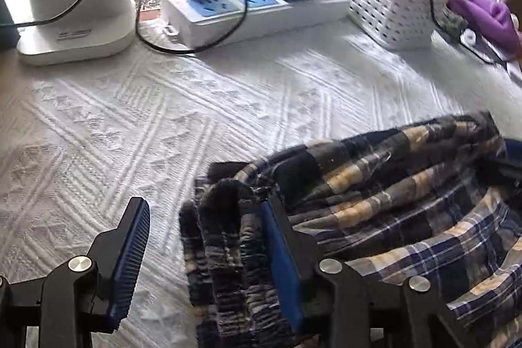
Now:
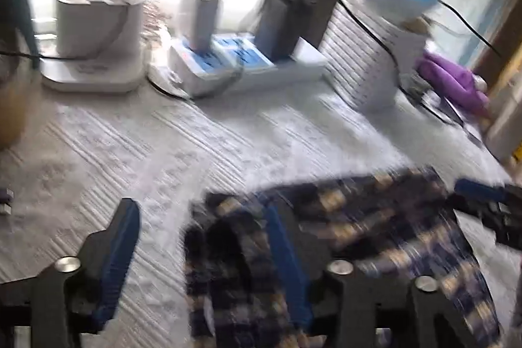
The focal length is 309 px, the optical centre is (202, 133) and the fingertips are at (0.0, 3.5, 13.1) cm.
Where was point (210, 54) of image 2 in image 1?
out of view
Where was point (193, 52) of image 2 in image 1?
out of view
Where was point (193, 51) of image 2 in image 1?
out of view
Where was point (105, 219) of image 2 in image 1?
[87, 211]
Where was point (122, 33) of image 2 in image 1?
out of view
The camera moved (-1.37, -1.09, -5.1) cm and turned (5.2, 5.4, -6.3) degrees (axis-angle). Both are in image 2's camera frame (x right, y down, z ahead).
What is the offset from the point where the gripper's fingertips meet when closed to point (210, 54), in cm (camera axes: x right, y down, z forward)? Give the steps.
Same point in image 1: out of view, so can't triangulate
Depth: about 29.5 cm
Right of the camera: about 0.8 cm
Down from the camera: about -7.8 cm
From the fingertips = (right, down, depth) - fingertips = (0.8, -7.8, 29.5) - (0.0, 3.5, 13.1) = (0.8, -11.3, 16.4) cm
Would closing now pinch that exact spot? no
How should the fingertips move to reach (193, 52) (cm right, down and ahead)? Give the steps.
Same point in image 1: out of view, so can't triangulate
Depth: about 29.3 cm
Right of the camera: about -0.9 cm
Down from the camera: about -7.9 cm
From the fingertips = (right, down, depth) - fingertips = (-0.9, -7.9, 29.3) - (0.0, 3.5, 13.1) = (-0.9, -11.4, 16.2) cm
Would closing now pinch that exact spot? no
